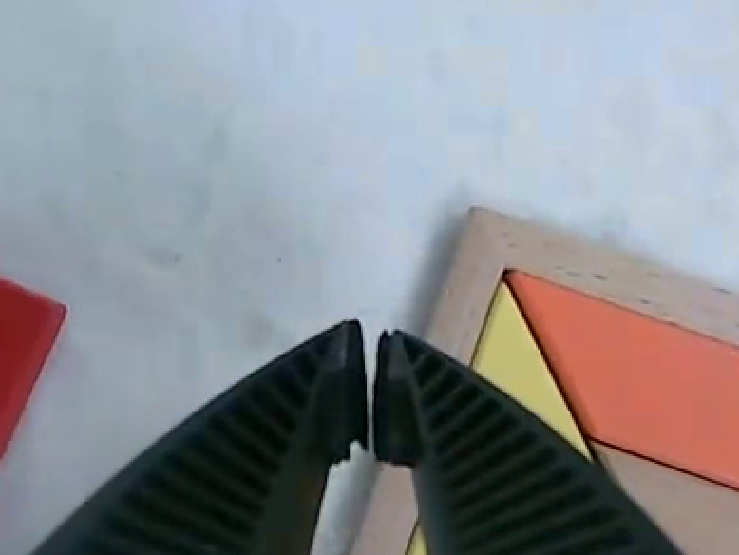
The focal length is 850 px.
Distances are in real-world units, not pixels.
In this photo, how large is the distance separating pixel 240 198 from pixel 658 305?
90 mm

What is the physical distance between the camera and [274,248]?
18.3 cm

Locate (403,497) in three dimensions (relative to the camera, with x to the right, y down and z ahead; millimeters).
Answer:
(7, 43, 172)

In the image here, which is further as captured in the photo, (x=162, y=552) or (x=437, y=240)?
(x=437, y=240)

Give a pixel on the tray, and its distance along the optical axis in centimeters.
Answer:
(458,270), 17.4 centimeters

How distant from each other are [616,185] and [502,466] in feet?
0.318

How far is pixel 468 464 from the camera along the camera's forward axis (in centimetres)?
10.0

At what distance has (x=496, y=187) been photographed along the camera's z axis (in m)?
0.180

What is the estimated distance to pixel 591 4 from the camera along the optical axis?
18.2cm

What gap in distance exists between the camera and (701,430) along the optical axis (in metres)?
0.167

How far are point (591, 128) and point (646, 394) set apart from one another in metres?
0.056

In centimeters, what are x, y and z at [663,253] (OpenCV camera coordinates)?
(6.1, -0.5, 17.6)

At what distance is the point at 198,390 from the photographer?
183 mm

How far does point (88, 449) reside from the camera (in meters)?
0.183

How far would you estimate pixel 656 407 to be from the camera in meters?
0.168

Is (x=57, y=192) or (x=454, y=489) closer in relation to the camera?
(x=454, y=489)

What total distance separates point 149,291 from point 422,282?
0.058 m
